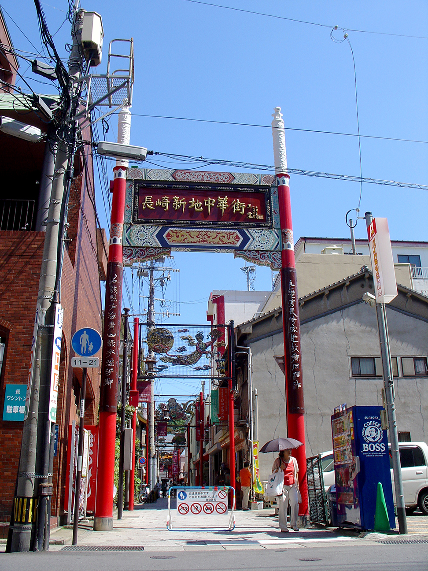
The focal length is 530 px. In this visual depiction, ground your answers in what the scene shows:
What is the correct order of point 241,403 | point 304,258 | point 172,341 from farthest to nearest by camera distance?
point 304,258 > point 241,403 > point 172,341

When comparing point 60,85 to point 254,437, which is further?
point 254,437

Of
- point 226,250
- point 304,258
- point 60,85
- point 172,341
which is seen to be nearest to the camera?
point 60,85

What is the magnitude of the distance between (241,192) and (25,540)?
1022 centimetres

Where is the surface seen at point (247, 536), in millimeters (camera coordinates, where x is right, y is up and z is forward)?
(655, -4885, 10211)

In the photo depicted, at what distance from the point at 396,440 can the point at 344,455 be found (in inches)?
43.4

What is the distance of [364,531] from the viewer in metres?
9.85

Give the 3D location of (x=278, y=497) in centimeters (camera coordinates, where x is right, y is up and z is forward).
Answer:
(136, -447, 1107)

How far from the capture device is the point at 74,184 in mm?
14594

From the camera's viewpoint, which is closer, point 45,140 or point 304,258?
point 45,140

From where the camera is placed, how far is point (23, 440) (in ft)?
27.7

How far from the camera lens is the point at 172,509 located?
21625 millimetres

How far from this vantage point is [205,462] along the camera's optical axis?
45.3m

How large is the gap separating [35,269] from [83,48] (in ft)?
15.8

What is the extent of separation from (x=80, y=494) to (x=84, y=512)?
0.65 metres

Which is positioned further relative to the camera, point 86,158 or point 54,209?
point 86,158

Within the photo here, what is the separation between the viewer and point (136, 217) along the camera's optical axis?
14.1m

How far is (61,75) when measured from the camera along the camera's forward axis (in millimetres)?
9938

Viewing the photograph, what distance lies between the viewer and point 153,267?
127ft

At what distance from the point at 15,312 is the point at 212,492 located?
5.77m

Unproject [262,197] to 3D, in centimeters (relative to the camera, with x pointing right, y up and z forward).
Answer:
(137, 250, 1495)

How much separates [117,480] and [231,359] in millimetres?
6478

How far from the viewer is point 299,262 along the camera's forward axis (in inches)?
1138
